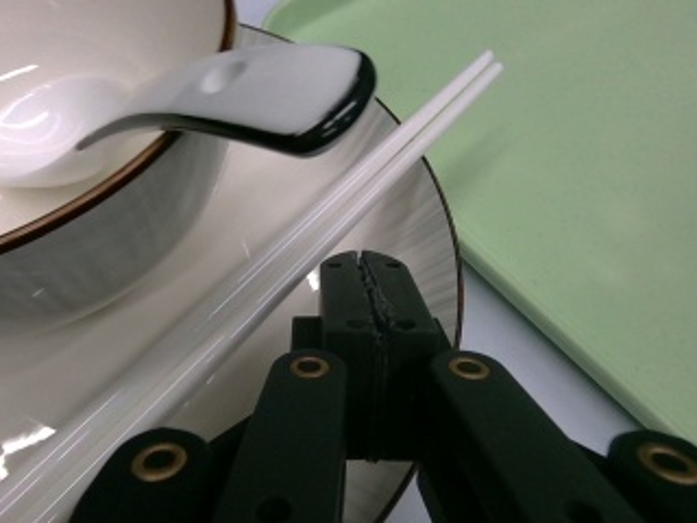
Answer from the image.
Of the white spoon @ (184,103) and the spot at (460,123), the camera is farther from the spot at (460,123).
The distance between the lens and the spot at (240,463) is 5.3 centimetres.
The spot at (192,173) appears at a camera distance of 8.7 centimetres.
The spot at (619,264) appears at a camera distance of 16.3 centimetres.
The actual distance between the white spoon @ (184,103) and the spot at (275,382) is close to 4.2 centimetres.
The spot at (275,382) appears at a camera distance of 6.7 centimetres.
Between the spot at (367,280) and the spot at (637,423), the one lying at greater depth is the spot at (637,423).
